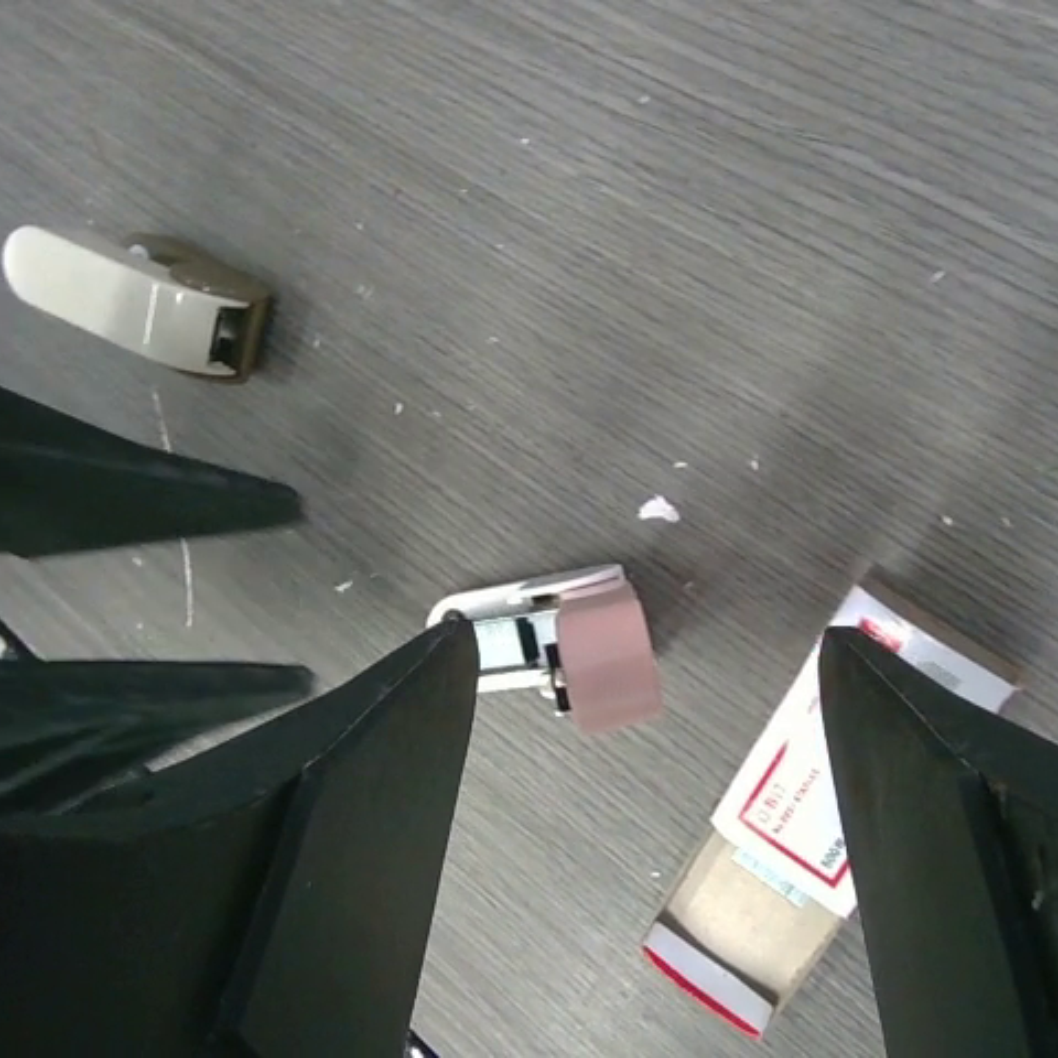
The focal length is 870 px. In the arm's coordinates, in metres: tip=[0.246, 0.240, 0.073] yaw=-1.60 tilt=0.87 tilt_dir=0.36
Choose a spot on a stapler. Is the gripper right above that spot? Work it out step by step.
Stapler: at (153, 296)
Where the gripper would land: (645, 642)
Gap right in the image: about -0.157 m
Gap up in the image: about 0.074 m
Image right, in the arm's axes = (cos(yaw), sin(yaw)) = (cos(-1.60), sin(-1.60)) = (-0.029, -1.000)
Image up, in the arm's axes = (-sin(yaw), cos(yaw)) = (1.000, -0.029)
Move = gap right * image right + gap up * image up = -0.157 * (-0.029, -1.000) + 0.074 * (1.000, -0.029) = (0.079, 0.155) m
New position = tip + move = (0.246, 0.240) + (0.079, 0.155) = (0.325, 0.395) m
Distance to move = sqrt(0.079^2 + 0.155^2) = 0.174 m
Lined up (within 0.02 m)? 0.174 >= 0.02, so no
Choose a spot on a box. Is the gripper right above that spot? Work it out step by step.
Box: at (761, 902)
Where the gripper would land: (645, 642)
Gap right in the image: about 0.002 m
Gap up in the image: about -0.078 m
Image right, in the arm's axes = (cos(yaw), sin(yaw)) = (cos(-1.60), sin(-1.60)) = (-0.029, -1.000)
Image up, in the arm's axes = (-sin(yaw), cos(yaw)) = (1.000, -0.029)
Move = gap right * image right + gap up * image up = 0.002 * (-0.029, -1.000) + (-0.078) * (1.000, -0.029) = (-0.078, 0.000) m
New position = tip + move = (0.246, 0.240) + (-0.078, 0.000) = (0.168, 0.240) m
Distance to move = sqrt((-0.078)^2 + 0.000^2) = 0.078 m
Lined up (within 0.02 m)? 0.078 >= 0.02, so no
